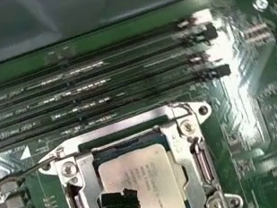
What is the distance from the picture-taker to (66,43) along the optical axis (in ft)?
0.640

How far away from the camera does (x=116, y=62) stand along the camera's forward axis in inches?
7.82

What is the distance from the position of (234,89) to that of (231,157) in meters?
0.038

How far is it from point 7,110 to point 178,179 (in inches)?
4.02

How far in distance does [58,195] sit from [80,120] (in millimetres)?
44

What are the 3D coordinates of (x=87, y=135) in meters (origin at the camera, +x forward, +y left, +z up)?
(0.201, 0.029, -0.018)

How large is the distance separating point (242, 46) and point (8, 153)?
5.76 inches

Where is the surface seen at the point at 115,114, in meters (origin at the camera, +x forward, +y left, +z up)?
(0.203, 0.013, -0.006)

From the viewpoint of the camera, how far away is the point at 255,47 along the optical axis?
0.690 ft

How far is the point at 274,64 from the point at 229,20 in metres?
0.036

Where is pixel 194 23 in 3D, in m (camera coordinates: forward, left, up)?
(0.194, -0.030, 0.044)

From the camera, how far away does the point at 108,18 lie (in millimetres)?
187

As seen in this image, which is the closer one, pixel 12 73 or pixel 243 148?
pixel 12 73

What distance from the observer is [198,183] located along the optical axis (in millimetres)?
205

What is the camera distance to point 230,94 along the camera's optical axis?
21.0 centimetres

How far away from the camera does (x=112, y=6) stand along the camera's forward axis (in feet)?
0.516

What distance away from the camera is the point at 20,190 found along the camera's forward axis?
0.199 metres

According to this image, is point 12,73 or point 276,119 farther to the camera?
point 276,119

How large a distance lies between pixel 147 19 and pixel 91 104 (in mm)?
58

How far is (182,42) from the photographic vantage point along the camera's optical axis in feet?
0.657
